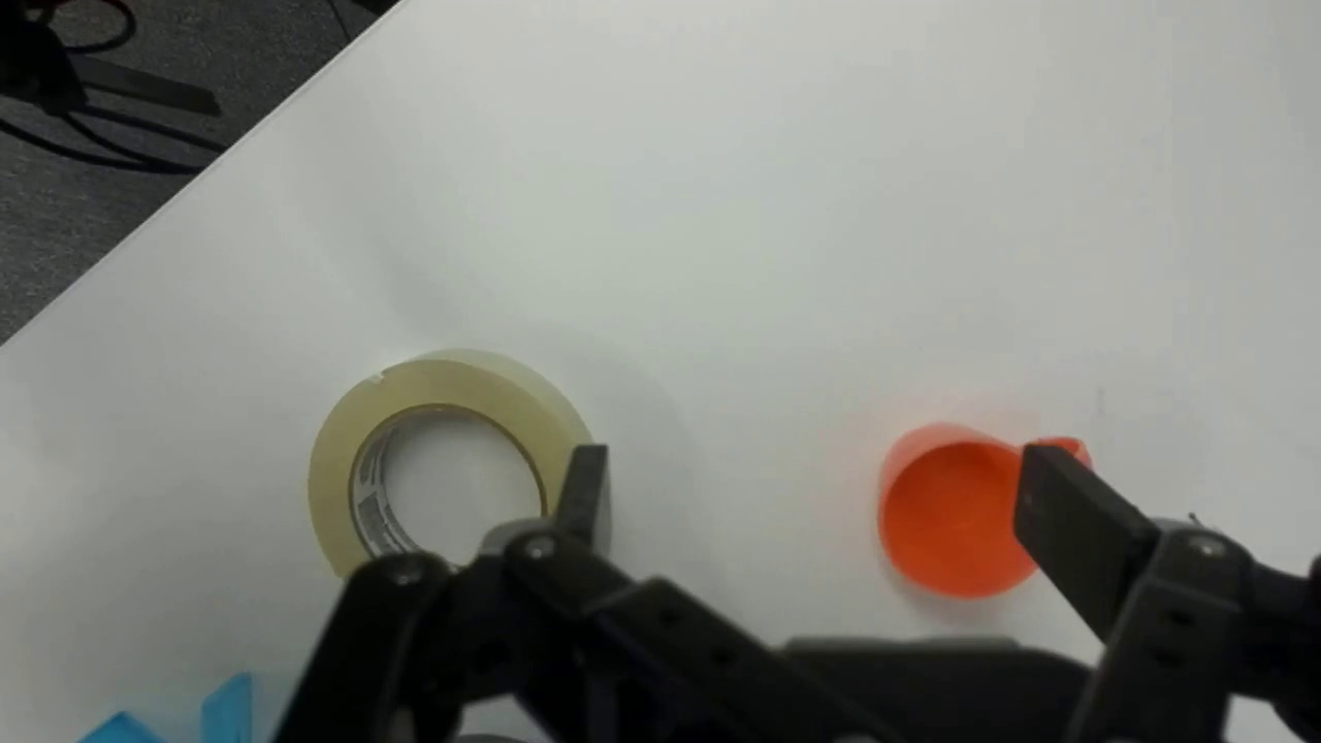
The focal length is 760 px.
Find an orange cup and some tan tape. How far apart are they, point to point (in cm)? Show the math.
Orange cup: pixel (956, 553), depth ~ 29.8 cm
Tan tape: pixel (475, 383), depth ~ 29.3 cm
Offset in the image plane ~ 20.0 cm
Depth offset = 29.8 - 29.3 = 0.5 cm
Distance = sqrt(offset in the image plane**2 + depth offset**2) = sqrt(20.0**2 + 0.5**2) = 20.0 cm
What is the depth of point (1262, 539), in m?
0.296
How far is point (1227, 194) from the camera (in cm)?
27.2
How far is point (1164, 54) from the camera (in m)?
0.265
